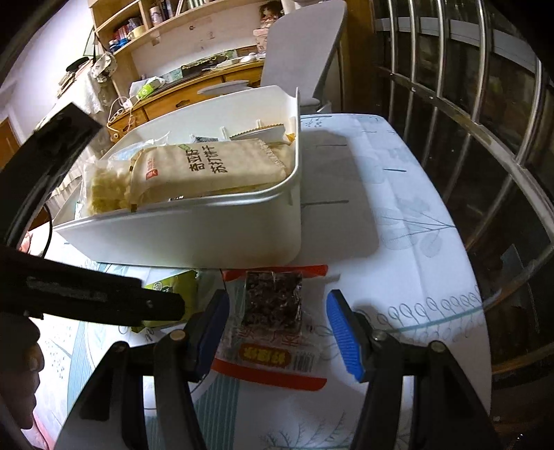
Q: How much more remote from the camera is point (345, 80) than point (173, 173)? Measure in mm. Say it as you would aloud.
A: four hundred sixty-eight millimetres
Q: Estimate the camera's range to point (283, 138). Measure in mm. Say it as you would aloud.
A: one hundred ninety-five millimetres
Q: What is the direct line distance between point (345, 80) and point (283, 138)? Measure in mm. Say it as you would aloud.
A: six hundred seventy millimetres
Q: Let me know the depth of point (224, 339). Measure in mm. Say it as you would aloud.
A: one hundred forty-four millimetres
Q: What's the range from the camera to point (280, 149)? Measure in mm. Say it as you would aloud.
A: one hundred ninety-six millimetres
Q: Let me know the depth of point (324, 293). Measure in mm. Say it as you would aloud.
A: one hundred fifty-five millimetres
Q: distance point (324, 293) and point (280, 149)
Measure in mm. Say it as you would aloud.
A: one hundred thirty-nine millimetres
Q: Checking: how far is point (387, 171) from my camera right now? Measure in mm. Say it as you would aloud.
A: two hundred thirty-one millimetres
